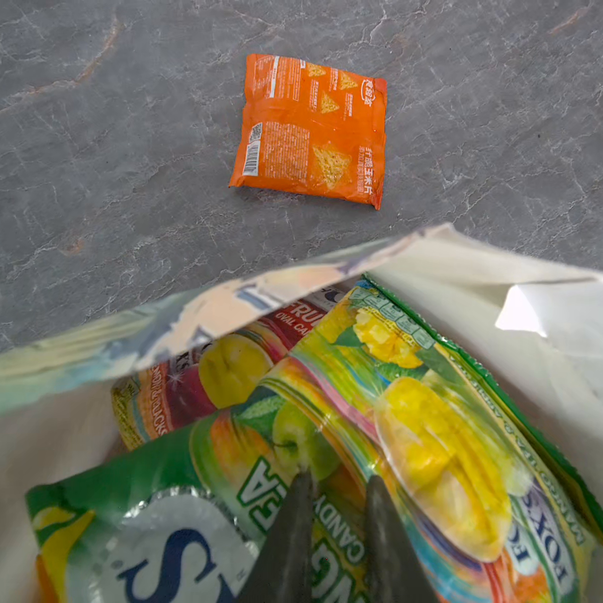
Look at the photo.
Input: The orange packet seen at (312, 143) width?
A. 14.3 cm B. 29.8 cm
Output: A
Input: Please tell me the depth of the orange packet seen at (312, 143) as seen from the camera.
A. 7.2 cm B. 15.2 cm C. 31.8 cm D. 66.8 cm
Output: C
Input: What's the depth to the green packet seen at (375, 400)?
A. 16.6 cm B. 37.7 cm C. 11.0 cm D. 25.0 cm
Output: C
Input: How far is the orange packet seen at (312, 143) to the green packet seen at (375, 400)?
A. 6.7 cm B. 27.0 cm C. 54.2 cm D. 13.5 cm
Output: B
